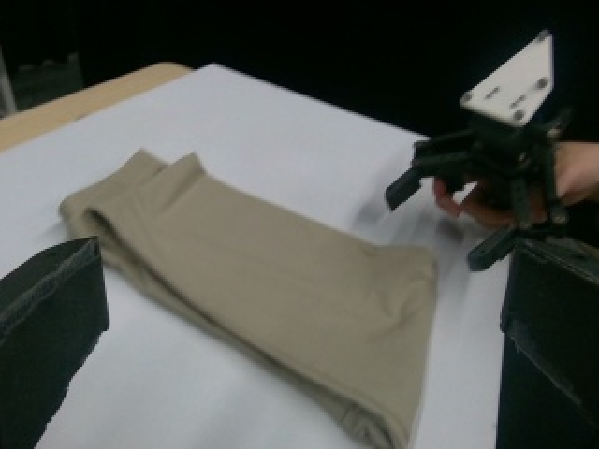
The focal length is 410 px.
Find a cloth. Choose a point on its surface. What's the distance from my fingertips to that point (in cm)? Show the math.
Where the fingertips would meet: pixel (302, 251), depth ≈ 11.4 cm
Cloth: pixel (315, 298), depth ≈ 32.5 cm
Ahead = object depth - fingertip depth = 32.5 - 11.4 = 21.1 cm
Right of the fingertips ≈ 2.8 cm
Down from the fingertips ≈ 5.1 cm
Straight-line distance = √(ahead² + right² + down²) = √(21.1² + 2.8² + 5.1²) = 21.9 cm
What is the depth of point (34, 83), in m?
2.09
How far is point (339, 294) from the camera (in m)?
0.33
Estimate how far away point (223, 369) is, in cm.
27.5
